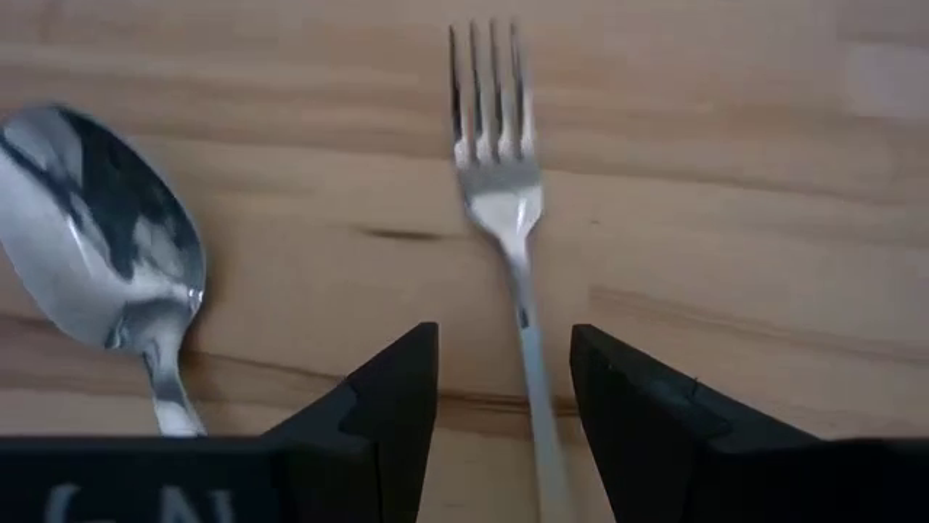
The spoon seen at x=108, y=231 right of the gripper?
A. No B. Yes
A
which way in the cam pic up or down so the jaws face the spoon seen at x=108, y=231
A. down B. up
B
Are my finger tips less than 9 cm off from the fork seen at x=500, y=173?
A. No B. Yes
B
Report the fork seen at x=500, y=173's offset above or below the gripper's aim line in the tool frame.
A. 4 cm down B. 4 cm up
B
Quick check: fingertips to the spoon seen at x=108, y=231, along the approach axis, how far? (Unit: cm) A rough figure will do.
1 cm
